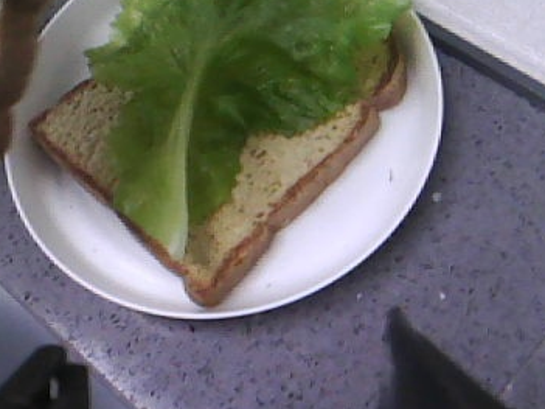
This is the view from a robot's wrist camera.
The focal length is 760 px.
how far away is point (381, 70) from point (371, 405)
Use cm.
~12.8 centimeters
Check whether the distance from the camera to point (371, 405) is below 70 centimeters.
Yes
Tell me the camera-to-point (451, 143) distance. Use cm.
~31.8 centimeters
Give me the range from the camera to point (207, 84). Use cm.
~29.5 centimeters
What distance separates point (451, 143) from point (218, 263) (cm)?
~10.9 centimeters
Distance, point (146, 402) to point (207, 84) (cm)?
~12.4 centimeters
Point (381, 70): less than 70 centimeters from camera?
Yes
